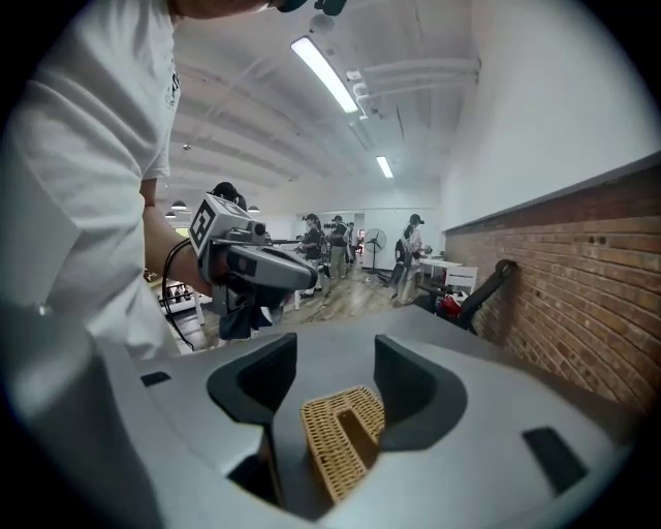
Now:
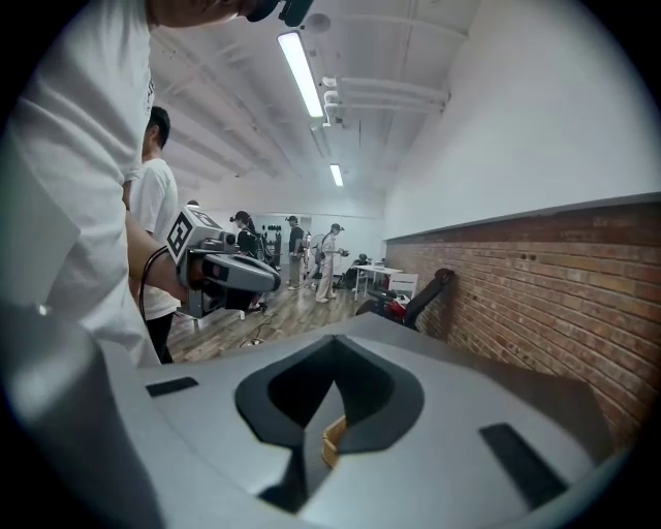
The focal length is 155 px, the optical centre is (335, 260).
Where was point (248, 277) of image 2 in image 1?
moved
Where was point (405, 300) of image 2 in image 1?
[463, 296]
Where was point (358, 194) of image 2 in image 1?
[411, 184]
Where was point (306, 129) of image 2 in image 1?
[345, 126]
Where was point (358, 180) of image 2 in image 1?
[408, 169]
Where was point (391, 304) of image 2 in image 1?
[445, 300]
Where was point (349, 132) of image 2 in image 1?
[388, 121]
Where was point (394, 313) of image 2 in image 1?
[447, 310]
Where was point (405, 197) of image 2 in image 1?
[460, 181]
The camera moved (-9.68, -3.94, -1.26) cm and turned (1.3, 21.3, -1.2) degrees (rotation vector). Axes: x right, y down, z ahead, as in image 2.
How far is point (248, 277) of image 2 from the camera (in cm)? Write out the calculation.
Match in image 1: it moved, so can't triangulate
Depth by eye ≈ 18.3 cm
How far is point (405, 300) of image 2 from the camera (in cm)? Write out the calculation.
Match in image 1: (463, 296)
Lens distortion: too large to triangulate
Depth by eye ≈ 209.1 cm
